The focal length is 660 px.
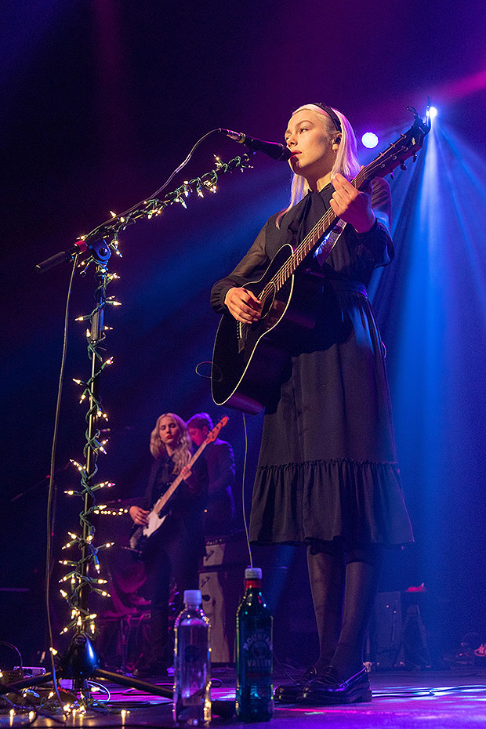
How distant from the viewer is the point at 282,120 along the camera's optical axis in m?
5.70

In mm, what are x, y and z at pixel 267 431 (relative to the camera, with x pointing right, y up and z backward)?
(85, -231, -2285)

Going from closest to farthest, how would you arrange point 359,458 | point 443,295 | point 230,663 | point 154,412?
1. point 359,458
2. point 230,663
3. point 443,295
4. point 154,412

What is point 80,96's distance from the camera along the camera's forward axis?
5.15m

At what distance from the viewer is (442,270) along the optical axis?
6.52 meters

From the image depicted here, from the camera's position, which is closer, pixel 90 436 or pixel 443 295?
pixel 90 436

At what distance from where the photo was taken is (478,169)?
620 centimetres

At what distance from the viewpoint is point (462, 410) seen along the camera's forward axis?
6.39 metres

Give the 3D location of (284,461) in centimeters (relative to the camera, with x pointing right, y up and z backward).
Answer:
(14, -32, -218)

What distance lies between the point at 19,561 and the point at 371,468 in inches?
210

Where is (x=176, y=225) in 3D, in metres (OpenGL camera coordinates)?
(-0.68, 1.42, -6.77)

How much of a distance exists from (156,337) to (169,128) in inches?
107

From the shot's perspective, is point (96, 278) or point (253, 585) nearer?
point (253, 585)

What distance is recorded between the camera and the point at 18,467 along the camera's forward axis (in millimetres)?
6762

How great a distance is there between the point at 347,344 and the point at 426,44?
12.3 ft

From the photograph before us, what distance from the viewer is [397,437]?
6.52 m

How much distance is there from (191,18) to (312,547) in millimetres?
4162

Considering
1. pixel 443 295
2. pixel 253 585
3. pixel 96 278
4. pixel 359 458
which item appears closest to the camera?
pixel 253 585

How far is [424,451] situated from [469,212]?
92.1 inches

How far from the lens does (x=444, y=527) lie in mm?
5988

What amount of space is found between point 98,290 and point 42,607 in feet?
15.0

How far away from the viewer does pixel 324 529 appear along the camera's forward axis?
1.99m

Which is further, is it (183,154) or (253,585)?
(183,154)
